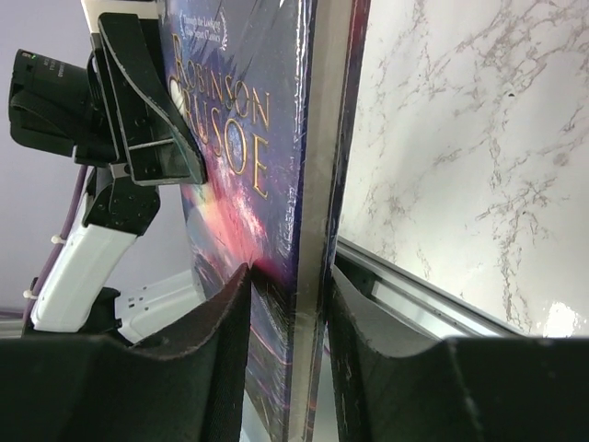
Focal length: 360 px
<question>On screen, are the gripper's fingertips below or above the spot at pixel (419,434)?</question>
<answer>above</answer>
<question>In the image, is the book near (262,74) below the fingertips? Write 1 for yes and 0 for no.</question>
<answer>0</answer>
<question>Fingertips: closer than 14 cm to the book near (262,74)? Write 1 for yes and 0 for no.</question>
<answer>1</answer>
